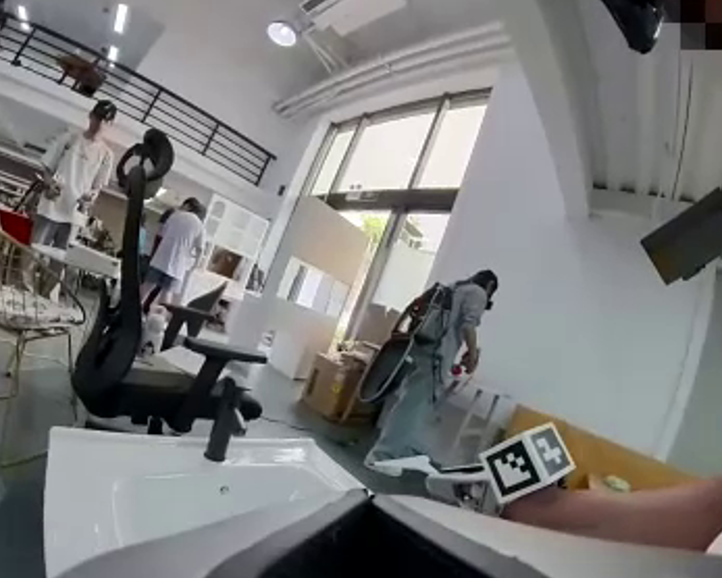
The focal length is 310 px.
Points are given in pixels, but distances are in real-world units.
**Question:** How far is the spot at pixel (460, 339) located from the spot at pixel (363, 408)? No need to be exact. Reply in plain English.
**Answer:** ~1.2 m

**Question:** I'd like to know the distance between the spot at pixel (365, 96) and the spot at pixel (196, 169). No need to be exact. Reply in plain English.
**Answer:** My estimate is 3.2 m.

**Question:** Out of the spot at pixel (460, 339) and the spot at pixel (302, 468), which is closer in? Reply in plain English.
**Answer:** The spot at pixel (302, 468) is nearer.

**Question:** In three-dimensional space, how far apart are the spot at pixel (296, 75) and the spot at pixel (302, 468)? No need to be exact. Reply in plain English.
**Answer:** About 7.6 m, straight-line.

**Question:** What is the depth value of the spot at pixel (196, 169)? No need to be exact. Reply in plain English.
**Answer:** The camera is 5.3 m from the spot at pixel (196, 169).

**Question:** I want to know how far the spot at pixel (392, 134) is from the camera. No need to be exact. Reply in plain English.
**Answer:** Somewhere near 4.9 m.

